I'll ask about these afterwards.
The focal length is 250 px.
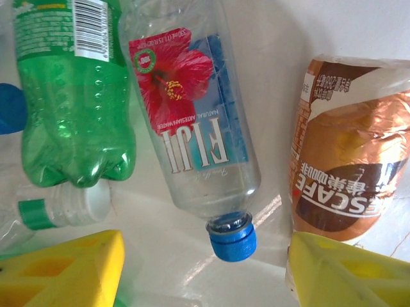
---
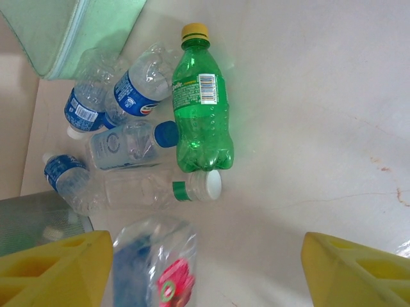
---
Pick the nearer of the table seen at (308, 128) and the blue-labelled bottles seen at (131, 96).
the table
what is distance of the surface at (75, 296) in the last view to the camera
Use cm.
7.0 centimetres
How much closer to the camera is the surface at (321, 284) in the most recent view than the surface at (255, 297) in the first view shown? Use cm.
13.3 centimetres
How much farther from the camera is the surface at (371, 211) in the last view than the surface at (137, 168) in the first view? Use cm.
3.2 centimetres
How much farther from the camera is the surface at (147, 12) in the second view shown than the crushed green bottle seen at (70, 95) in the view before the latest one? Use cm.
21.6 centimetres
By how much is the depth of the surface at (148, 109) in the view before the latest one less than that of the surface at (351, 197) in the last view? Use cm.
10.4 centimetres
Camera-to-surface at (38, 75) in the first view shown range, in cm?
12.6 centimetres
